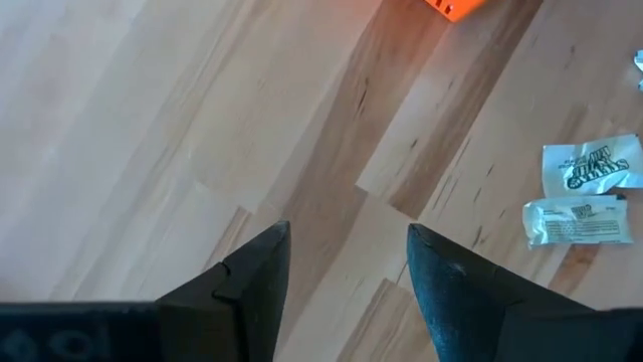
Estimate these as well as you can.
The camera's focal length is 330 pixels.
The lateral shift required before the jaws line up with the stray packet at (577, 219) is 14.1cm right.
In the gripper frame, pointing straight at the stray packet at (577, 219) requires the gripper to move down.
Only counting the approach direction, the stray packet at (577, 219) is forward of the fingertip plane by 7.8cm.
